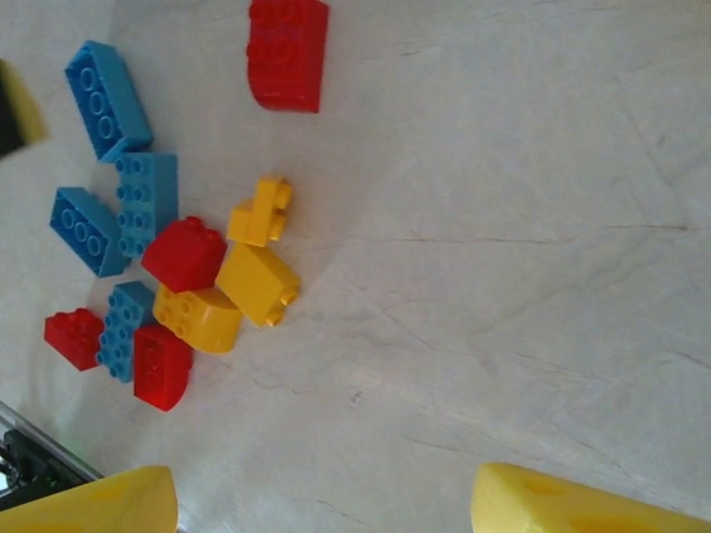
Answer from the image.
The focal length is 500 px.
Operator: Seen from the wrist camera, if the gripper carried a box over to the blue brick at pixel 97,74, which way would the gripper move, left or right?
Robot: Left.
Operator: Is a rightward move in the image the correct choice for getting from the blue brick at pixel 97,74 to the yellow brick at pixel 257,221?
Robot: Yes.
